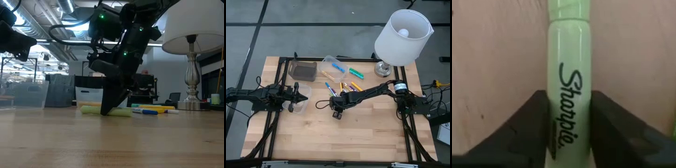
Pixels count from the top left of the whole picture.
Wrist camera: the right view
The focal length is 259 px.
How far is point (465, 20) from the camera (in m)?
0.097
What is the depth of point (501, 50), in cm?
9.7
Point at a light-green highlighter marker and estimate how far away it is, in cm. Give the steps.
Pixel: (568, 25)
Edge pixels: (547, 77), (591, 77)
Size in the image = 591 - 547 = 44 px
Actual size: about 1.6 cm
Distance from the camera = focal length * actual size / size in the image = 259 * 1.6 / 44 = 9.4 cm
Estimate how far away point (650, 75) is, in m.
0.094
